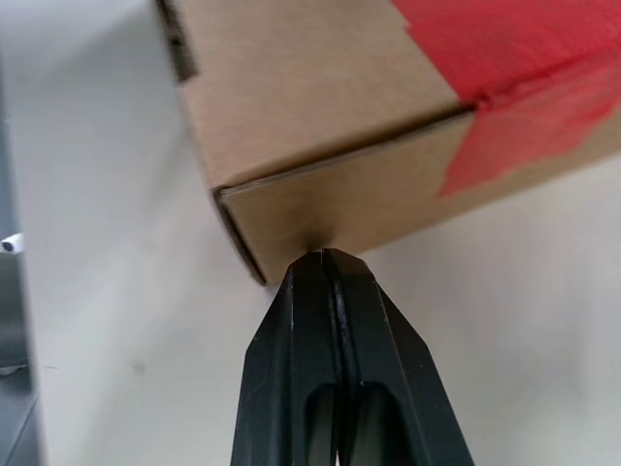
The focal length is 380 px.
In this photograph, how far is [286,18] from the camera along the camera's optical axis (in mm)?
79

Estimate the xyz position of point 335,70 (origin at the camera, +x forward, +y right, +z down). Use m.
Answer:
(0.070, 0.007, -0.029)

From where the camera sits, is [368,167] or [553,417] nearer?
[368,167]

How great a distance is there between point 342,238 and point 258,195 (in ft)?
0.109

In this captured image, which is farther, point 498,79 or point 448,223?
point 448,223

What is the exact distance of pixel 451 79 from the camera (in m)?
0.065

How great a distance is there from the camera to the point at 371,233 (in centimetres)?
9.6

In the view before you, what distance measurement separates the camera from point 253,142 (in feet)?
0.211

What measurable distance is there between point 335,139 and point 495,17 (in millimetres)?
42

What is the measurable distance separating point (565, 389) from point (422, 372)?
0.059m

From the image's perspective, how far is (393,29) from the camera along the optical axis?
0.244ft

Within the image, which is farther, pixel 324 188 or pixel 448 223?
pixel 448 223

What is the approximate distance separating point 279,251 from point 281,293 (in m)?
0.021

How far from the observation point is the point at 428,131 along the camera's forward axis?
6.4cm

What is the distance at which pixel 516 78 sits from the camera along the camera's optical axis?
2.58 inches

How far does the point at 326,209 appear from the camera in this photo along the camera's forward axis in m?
0.078

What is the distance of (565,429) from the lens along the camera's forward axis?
0.090 m

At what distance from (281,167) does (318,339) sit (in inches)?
1.13

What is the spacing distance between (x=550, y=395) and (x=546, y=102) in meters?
0.072

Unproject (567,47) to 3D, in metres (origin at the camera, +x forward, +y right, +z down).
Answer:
(0.067, 0.049, -0.033)

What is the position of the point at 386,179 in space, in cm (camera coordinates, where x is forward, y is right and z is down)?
(7.5, 1.7, -1.0)
